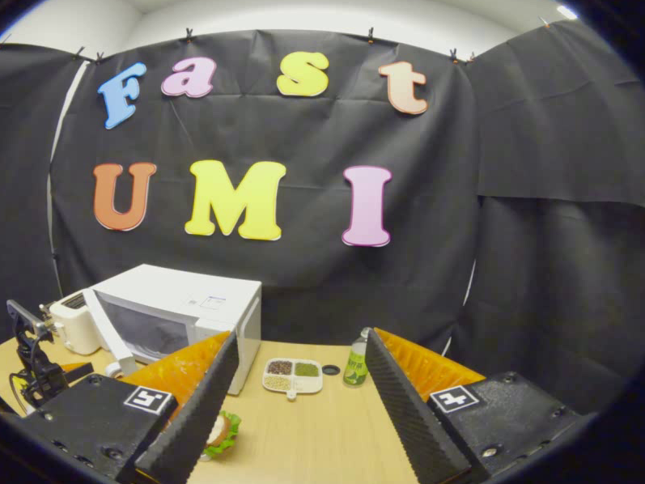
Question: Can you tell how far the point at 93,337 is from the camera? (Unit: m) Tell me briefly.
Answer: Along the camera's viewing axis, the point at 93,337 is 0.447 m out.

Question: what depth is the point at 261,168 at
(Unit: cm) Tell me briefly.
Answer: The point at 261,168 is at a depth of 85.8 cm.

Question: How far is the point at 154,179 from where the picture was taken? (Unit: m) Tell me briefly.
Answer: The camera is separated from the point at 154,179 by 0.759 m.

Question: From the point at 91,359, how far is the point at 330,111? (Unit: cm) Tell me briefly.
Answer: The distance of the point at 91,359 from the point at 330,111 is about 117.9 cm.

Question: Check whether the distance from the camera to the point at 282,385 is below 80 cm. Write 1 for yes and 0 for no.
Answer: 1

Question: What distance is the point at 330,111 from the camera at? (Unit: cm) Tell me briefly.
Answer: The z-distance from the camera to the point at 330,111 is 84.1 cm.

